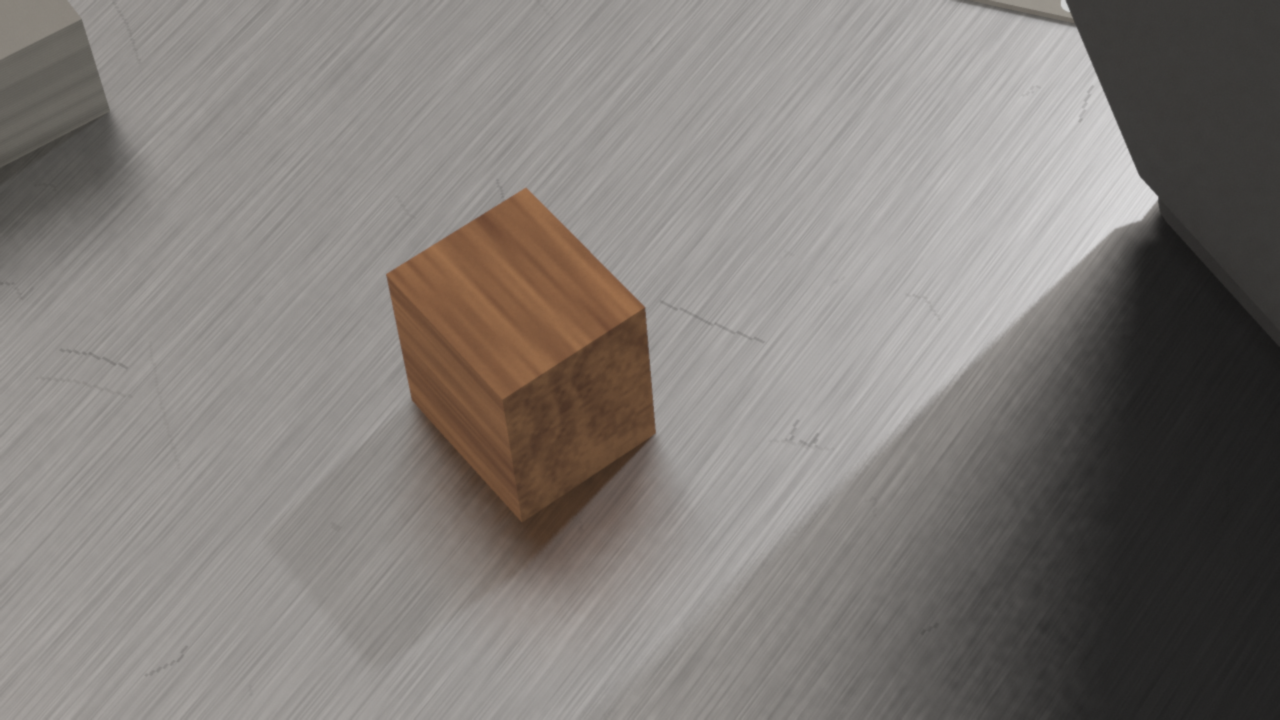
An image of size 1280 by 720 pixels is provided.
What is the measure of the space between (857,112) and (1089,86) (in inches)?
1.95

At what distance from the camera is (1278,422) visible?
550 mm

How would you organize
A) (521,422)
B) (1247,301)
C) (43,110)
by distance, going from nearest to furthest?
(521,422) → (1247,301) → (43,110)

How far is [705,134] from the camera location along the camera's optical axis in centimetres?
60.1

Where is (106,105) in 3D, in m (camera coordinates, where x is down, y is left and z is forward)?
(-0.055, 0.115, 0.611)

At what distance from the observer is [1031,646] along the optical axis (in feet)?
1.719

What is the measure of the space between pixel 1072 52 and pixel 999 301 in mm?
69

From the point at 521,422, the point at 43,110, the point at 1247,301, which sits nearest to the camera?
the point at 521,422

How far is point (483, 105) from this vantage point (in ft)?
1.997

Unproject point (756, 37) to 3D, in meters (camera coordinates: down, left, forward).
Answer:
(-0.070, -0.025, 0.616)

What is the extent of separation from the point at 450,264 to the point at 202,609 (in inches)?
3.18

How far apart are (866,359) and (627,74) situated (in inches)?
3.59

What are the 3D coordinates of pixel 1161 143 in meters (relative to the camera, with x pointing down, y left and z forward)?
(-0.040, -0.097, 0.529)

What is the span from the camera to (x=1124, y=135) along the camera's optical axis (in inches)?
22.01

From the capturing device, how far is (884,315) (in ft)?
1.871

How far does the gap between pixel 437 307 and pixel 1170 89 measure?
0.457 ft

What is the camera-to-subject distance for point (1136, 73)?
1.653 ft

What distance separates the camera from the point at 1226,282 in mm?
564

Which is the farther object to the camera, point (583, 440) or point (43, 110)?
point (43, 110)

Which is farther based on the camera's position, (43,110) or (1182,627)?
(43,110)

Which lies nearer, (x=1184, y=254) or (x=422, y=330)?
(x=422, y=330)

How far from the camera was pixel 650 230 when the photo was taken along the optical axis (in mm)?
586

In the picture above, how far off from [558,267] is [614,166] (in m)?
0.072
